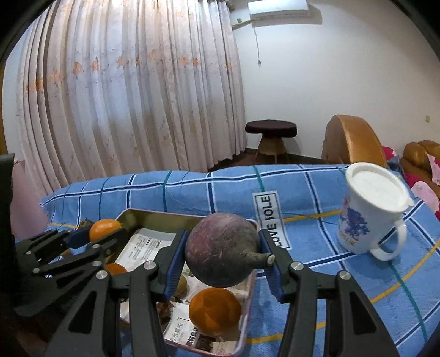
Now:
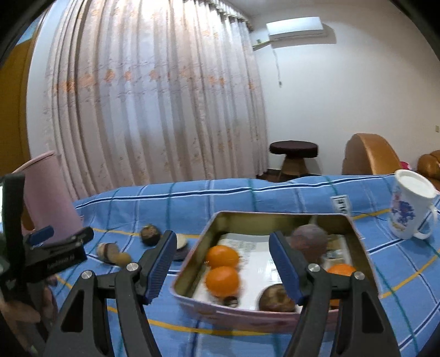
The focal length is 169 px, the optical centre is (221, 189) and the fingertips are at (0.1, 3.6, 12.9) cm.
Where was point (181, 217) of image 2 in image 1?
[108, 212]
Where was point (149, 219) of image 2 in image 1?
[87, 213]
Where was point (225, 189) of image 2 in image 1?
[142, 184]
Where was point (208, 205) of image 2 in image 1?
[127, 201]
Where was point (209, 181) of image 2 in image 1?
[133, 175]
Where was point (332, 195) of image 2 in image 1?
[255, 191]
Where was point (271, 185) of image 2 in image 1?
[187, 178]
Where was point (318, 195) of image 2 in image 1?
[238, 190]
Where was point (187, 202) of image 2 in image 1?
[113, 197]
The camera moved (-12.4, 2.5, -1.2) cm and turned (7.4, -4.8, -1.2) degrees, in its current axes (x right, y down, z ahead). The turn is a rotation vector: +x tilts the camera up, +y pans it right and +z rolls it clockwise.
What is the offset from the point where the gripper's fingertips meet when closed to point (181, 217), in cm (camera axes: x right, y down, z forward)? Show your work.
Same point in image 1: (108, 212)
Lens distortion: too large to triangulate
Depth ≈ 29.1 cm
Right of the camera ≈ -7.2 cm
Down from the camera ≈ 5.1 cm
From the fingertips = (right, down, depth) - fingertips = (-7.2, 5.1, 29.1) - (0.1, 3.6, 12.9) = (-7.3, 1.5, 16.2) cm
Between the fingers? no
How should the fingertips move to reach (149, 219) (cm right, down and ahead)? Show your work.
Same point in image 1: (87, 213)
Lens distortion: too large to triangulate
Depth ≈ 30.1 cm
Right of the camera ≈ -13.9 cm
Down from the camera ≈ 5.8 cm
From the fingertips = (right, down, depth) - fingertips = (-13.9, 5.8, 30.1) - (0.1, 3.6, 12.9) = (-14.0, 2.2, 17.2) cm
Between the fingers? no
